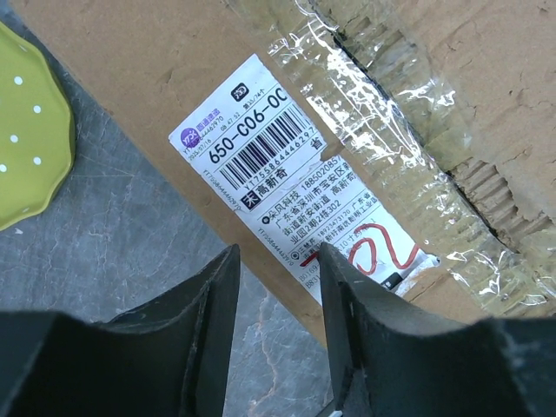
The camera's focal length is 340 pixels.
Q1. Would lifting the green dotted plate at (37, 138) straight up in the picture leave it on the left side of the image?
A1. yes

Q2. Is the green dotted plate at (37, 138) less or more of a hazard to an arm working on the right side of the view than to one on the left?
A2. less

